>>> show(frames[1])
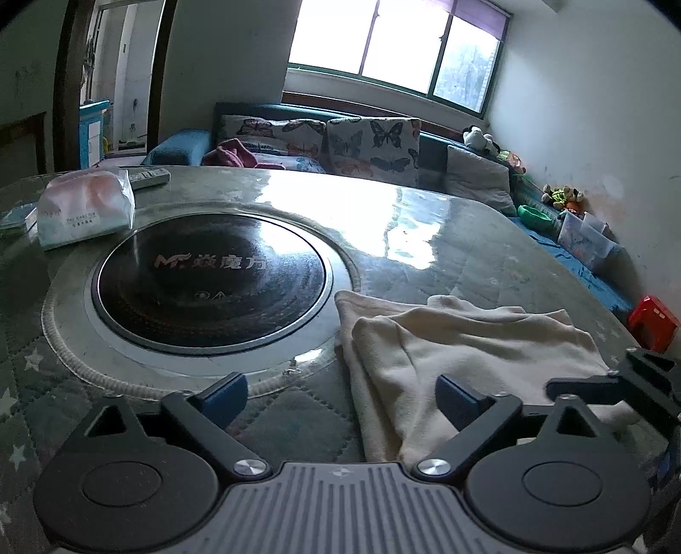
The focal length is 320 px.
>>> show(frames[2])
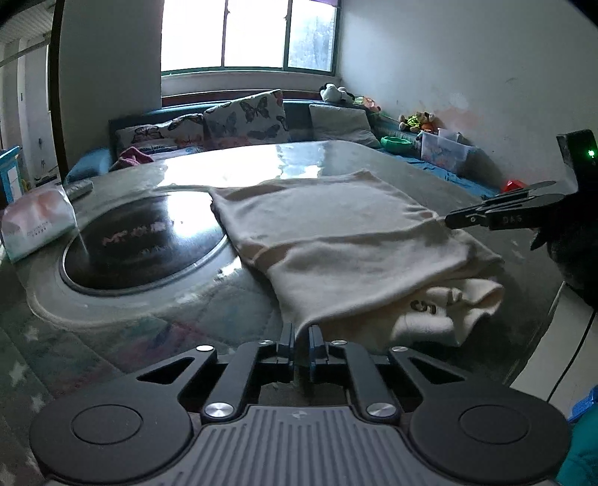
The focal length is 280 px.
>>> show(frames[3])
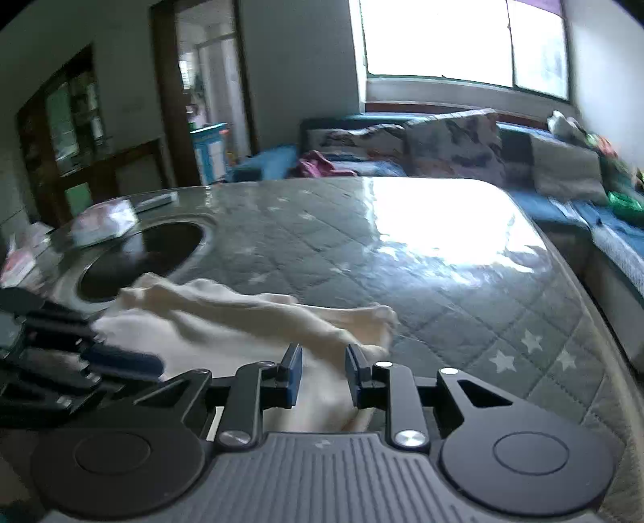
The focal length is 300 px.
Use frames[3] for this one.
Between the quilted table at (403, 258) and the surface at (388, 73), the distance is 2621 mm.
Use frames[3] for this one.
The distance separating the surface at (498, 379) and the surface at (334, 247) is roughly 244 mm.
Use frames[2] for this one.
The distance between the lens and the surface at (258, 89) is 2422 mm.
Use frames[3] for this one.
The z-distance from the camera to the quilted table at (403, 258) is 332 mm.
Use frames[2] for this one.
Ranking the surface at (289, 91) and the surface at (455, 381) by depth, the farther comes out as the surface at (289, 91).
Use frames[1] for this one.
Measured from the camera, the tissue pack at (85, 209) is 237 mm away.
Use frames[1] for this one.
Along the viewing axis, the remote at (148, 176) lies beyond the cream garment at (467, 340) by 161 mm.
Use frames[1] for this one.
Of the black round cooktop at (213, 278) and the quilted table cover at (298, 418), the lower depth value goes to the quilted table cover.
